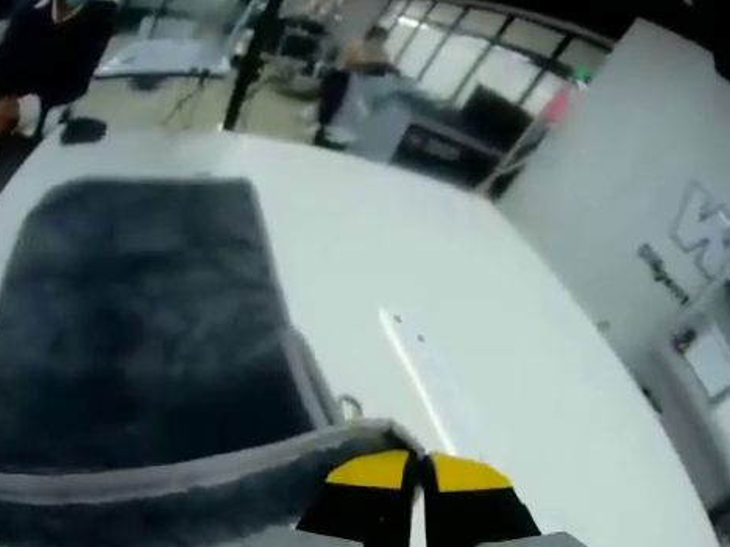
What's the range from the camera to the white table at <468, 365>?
approx. 382 millimeters
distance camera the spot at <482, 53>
approx. 3426 millimeters
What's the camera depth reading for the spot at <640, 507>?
approx. 278 millimeters
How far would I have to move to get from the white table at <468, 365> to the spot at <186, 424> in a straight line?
approx. 320 millimeters
